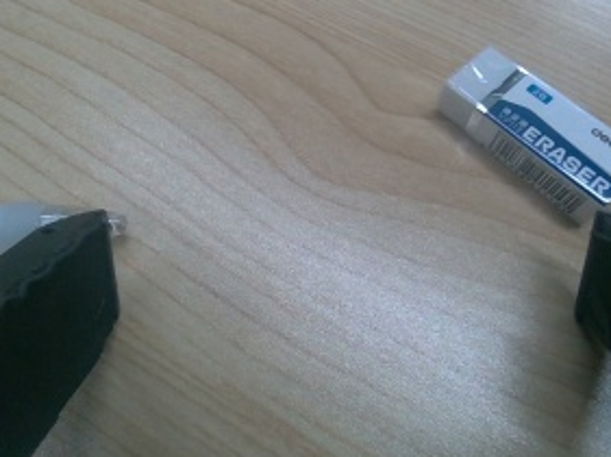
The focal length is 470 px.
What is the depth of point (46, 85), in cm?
12.4
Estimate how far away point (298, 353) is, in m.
0.09
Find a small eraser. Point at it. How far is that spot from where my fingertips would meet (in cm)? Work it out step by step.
Where the fingertips would meet: pixel (340, 227), depth: about 11.2 cm
Small eraser: pixel (577, 162), depth: about 10.1 cm
Forward = object depth - fingertip depth = 10.1 - 11.2 = -1.1 cm
Right of the fingertips: about 5.0 cm
Down from the fingertips: about -1.5 cm
Distance = sqrt(forward^2 + right^2 + down^2) = sqrt((-1.1)^2 + 5.0^2 + (-1.5)^2) = 5.3 cm
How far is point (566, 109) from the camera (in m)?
0.11
